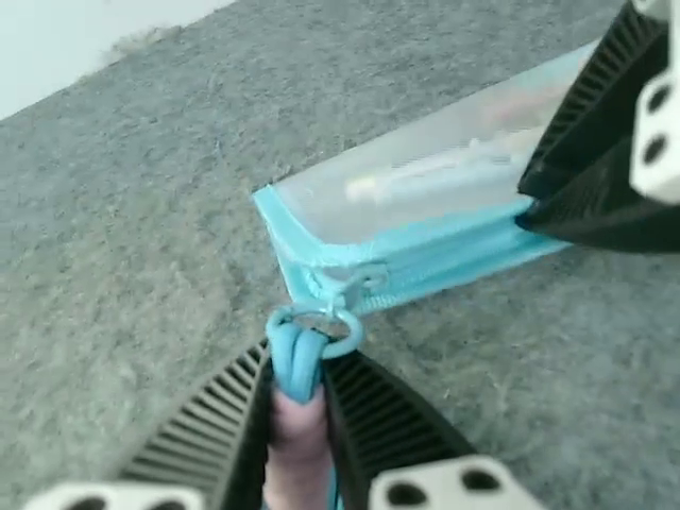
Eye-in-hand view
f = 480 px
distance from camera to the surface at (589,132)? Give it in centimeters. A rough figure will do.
13
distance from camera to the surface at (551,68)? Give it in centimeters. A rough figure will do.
28
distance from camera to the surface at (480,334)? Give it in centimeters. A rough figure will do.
20
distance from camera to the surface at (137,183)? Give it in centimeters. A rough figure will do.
31
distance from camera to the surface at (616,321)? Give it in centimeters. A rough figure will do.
19
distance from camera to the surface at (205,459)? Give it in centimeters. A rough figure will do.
8
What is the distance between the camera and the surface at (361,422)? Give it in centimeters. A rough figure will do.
9
